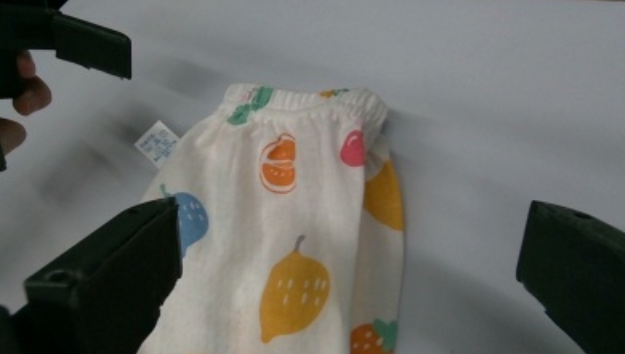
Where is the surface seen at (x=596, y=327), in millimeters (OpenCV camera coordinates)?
(54, 29, 66)

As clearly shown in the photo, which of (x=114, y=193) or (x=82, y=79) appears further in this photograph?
(x=82, y=79)

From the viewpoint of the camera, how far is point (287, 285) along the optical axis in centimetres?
12.6

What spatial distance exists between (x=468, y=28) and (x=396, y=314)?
0.152 meters

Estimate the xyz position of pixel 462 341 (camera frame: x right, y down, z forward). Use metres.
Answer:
(0.051, 0.057, 0.117)

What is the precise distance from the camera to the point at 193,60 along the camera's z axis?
274 millimetres

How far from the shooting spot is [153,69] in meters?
0.291

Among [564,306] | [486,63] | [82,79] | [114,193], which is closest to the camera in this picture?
[564,306]

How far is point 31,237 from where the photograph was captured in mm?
236

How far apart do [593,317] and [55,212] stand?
29.0 cm

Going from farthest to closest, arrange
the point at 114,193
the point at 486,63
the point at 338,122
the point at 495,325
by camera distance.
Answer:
the point at 114,193
the point at 486,63
the point at 338,122
the point at 495,325

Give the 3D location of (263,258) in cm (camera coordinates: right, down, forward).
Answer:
(-2.1, 3.5, 14.9)

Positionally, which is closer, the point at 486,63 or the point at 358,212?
the point at 358,212

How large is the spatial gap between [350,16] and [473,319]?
0.191 m

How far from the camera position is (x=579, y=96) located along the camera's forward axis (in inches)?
5.69

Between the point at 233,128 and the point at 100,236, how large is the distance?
0.111 m

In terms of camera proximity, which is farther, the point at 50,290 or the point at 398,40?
the point at 398,40

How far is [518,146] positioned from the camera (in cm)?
14.4

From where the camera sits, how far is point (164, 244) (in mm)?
74

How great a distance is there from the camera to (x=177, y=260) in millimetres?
81

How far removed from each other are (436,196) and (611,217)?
2.29 inches

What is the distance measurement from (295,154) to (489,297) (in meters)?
0.090

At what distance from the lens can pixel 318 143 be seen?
0.463 feet
